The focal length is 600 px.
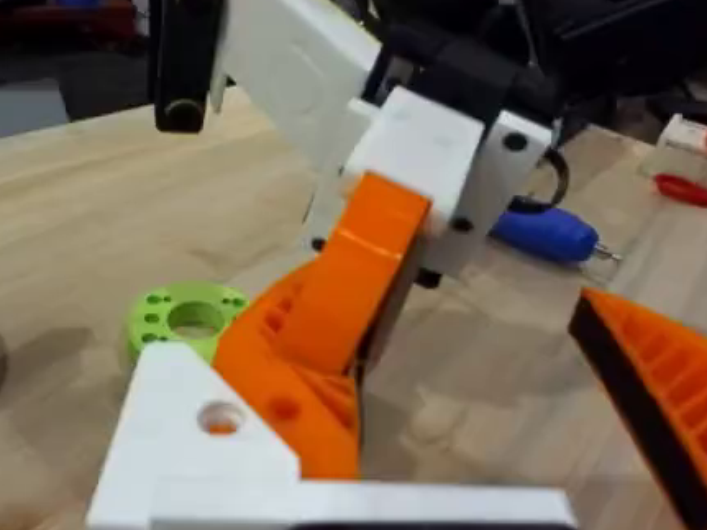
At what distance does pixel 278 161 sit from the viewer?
0.645m

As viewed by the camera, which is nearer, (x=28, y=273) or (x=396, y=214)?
(x=396, y=214)

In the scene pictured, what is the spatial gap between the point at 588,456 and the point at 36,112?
1.472 metres

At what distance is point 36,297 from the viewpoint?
0.397 m

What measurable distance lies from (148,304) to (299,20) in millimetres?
214

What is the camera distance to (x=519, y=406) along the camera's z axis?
40.4 cm

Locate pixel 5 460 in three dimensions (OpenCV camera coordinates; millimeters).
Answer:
(-181, 102, 294)

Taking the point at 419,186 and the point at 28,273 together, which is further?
the point at 28,273

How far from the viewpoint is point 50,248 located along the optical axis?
0.445m

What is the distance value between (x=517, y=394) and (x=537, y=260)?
0.191m

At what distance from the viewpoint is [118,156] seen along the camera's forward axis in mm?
585

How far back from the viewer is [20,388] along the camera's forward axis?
0.332m

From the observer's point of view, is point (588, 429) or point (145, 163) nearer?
point (588, 429)

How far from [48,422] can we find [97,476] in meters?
0.048

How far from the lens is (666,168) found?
77.0cm

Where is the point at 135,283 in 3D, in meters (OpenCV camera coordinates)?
(-0.162, 0.013, 0.429)

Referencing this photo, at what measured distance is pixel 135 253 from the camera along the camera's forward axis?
459 mm
